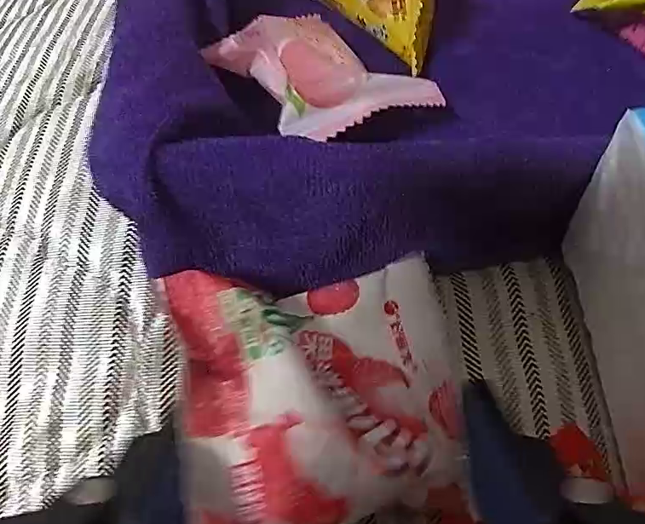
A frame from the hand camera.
the spot at column 596, row 330 depth estimate - 12.7 cm
the spot at column 100, row 485 z-depth - 8.1 cm
viewer distance to the spot at column 93, row 281 - 14.4 cm
